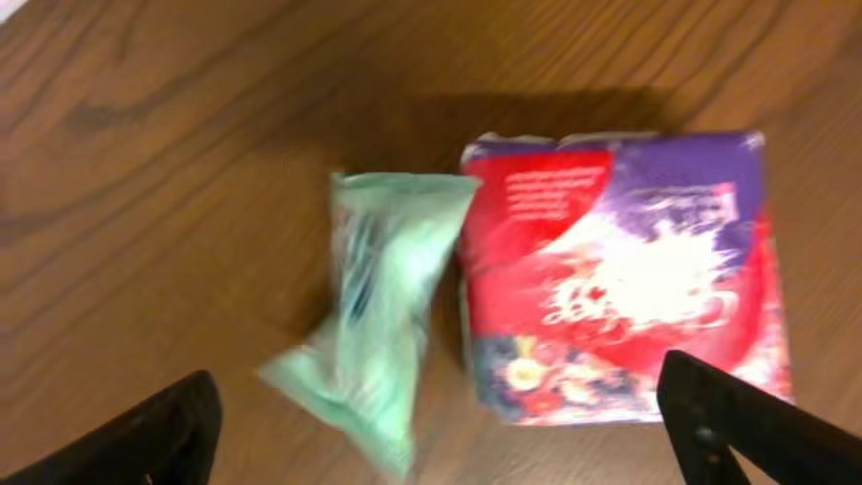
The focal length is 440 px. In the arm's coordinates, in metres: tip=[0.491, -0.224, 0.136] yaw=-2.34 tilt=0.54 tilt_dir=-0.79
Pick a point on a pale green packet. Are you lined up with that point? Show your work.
Pale green packet: pixel (379, 303)
Going straight down, the gripper lands at: (425, 334)
Error right in the picture ≈ -0.019 m
Error up in the picture ≈ 0.018 m
Picture right, in the arm's axes = (cos(yaw), sin(yaw)) = (cos(-2.34), sin(-2.34)) = (-0.696, -0.718)
Picture up, in the arm's axes = (-sin(yaw), cos(yaw)) = (0.718, -0.696)
Move = error right · picture right + error up · picture up = -0.019 · (-0.696, -0.718) + 0.018 · (0.718, -0.696) = (0.026, 0.001) m
New position = tip + move = (0.491, -0.224) + (0.026, 0.001) = (0.517, -0.223) m
Length of the move = √(0.026² + 0.001²) = 0.026 m
Lined up (within 0.02 m)? 0.026 ≥ 0.02, so no
